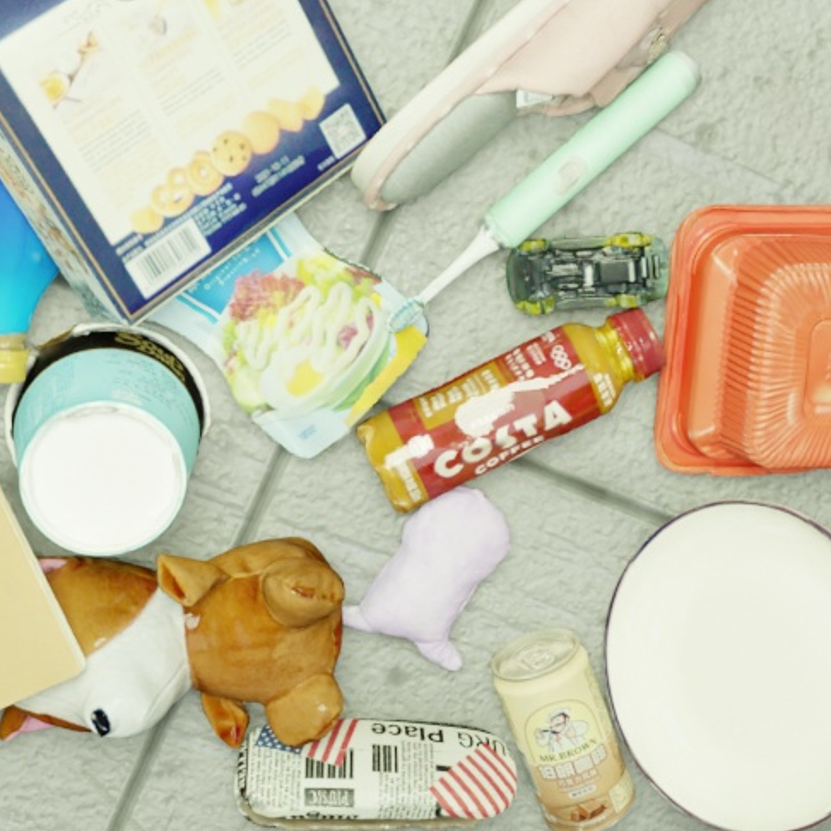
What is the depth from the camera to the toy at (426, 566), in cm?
91.0
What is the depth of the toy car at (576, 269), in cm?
88.3
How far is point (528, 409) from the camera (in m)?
0.856
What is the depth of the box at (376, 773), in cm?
91.0
